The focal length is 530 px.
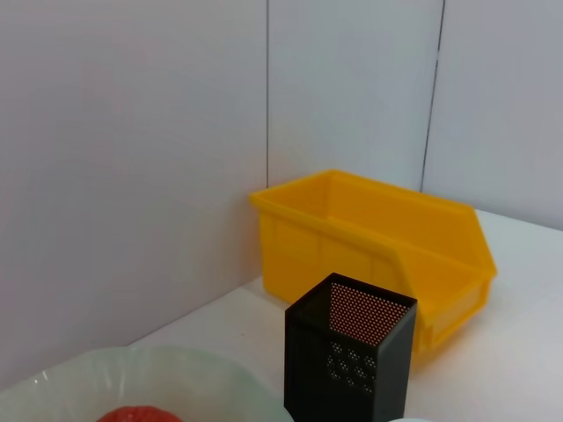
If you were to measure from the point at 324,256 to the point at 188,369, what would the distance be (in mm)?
171

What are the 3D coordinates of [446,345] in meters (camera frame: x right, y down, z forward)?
(0.165, 0.128, 0.522)

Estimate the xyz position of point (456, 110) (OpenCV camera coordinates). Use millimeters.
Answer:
(285, -163, 853)

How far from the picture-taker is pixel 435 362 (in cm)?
49.8

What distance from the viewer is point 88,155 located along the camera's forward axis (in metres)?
0.43

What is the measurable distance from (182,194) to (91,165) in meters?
0.10

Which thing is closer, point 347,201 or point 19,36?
point 19,36

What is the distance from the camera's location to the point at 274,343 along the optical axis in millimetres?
519

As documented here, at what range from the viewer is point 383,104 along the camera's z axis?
30.01 inches

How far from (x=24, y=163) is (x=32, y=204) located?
3.2cm

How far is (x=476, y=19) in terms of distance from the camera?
79.8cm

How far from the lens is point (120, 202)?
467 millimetres

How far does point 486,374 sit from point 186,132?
1.149 ft

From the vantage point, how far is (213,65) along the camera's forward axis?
0.51 meters

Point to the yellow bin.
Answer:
(379,238)

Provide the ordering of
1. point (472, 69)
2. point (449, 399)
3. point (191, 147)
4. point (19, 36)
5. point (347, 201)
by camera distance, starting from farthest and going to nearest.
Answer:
1. point (472, 69)
2. point (347, 201)
3. point (191, 147)
4. point (449, 399)
5. point (19, 36)

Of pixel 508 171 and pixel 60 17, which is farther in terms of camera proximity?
pixel 508 171

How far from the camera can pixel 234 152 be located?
1.827 ft
